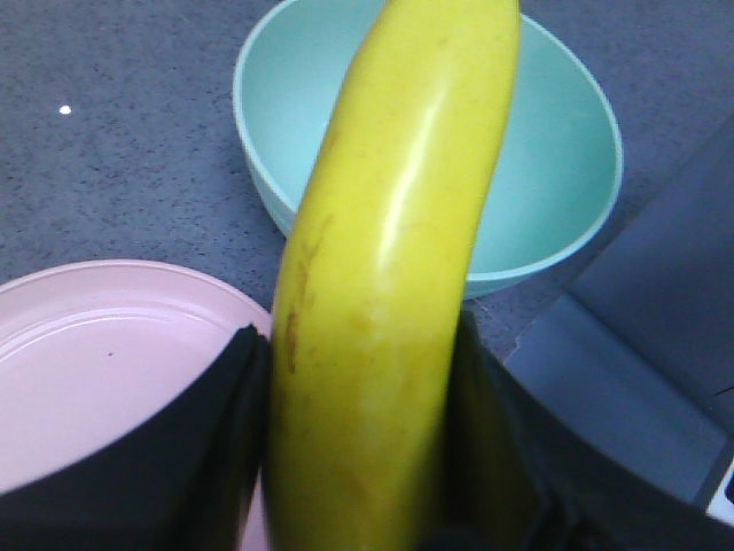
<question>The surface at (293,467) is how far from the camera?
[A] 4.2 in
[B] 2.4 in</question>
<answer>A</answer>
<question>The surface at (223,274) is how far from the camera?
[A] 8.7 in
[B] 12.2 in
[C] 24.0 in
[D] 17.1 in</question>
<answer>B</answer>
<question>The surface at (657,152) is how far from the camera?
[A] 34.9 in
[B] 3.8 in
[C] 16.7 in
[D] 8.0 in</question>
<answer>C</answer>
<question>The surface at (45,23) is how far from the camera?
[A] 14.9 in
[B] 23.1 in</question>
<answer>A</answer>
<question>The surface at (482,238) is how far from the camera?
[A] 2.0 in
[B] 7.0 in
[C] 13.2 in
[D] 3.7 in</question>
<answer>C</answer>
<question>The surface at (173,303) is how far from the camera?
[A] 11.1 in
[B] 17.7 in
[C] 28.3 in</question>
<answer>A</answer>
